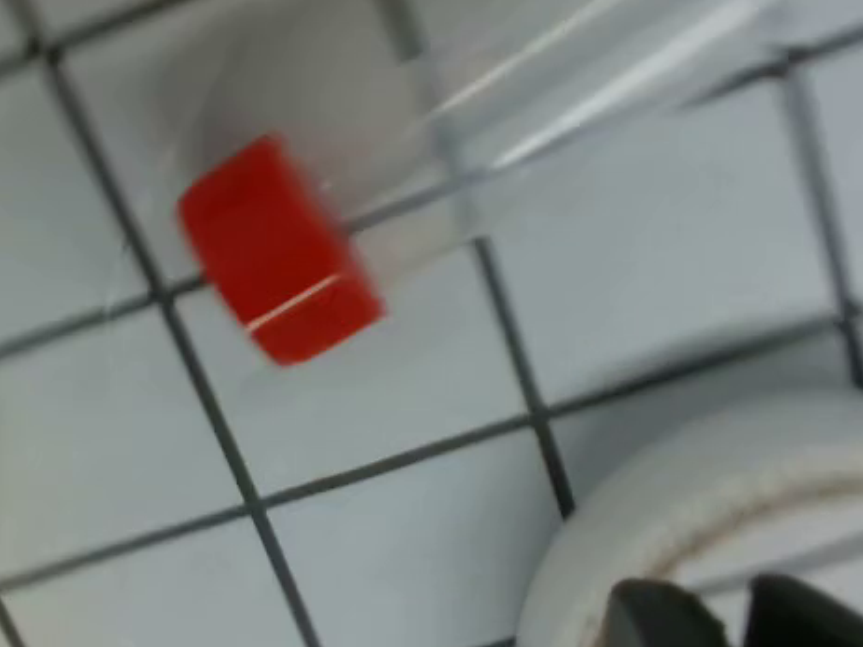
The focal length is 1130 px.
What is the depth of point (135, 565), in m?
0.203
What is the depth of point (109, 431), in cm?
19.5
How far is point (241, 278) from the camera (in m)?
0.154
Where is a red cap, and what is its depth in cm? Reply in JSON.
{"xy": [278, 250], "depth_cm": 15.4}
